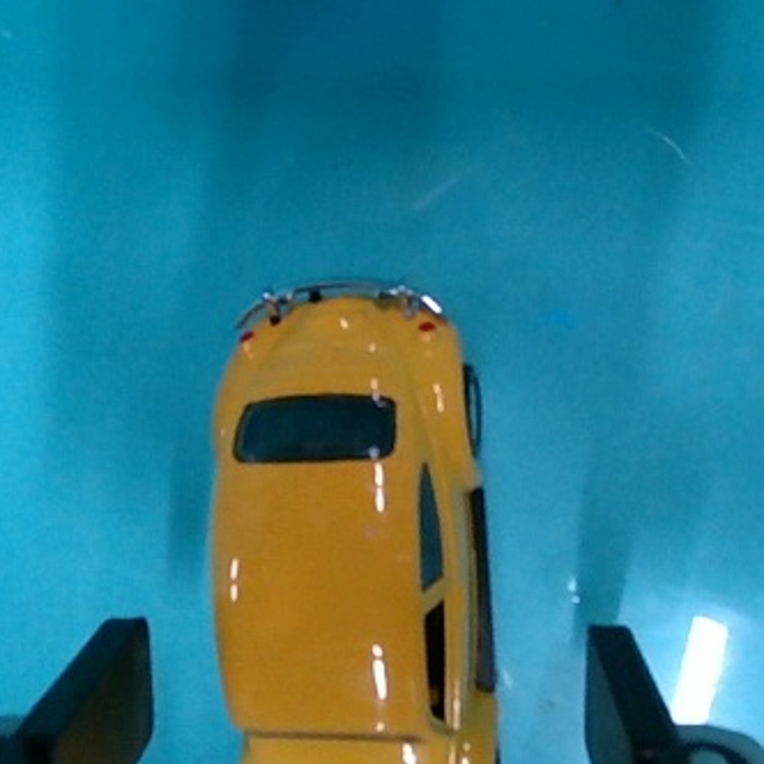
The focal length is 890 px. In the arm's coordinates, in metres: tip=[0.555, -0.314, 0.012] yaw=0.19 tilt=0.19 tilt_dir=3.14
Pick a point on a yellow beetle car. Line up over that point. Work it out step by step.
Yellow beetle car: pixel (350, 571)
Where the gripper would land: (374, 656)
Error right in the picture ~ 0.002 m
Error up in the picture ~ 0.025 m
Picture right, in the arm's axes = (cos(yaw), sin(yaw)) = (cos(0.19), sin(0.19)) = (0.982, 0.189)
Picture up, in the arm's axes = (-sin(yaw), cos(yaw)) = (-0.189, 0.982)
Move = error right * picture right + error up * picture up = 0.002 * (0.982, 0.189) + 0.025 * (-0.189, 0.982) = (-0.003, 0.025) m
Goal = tip + move = (0.555, -0.314) + (-0.003, 0.025) = (0.552, -0.289) m
Length of the move = sqrt((-0.003)**2 + 0.025**2) = 0.025 m
Lined up before the move (within 0.02 m)? 0.025 >= 0.02, so no
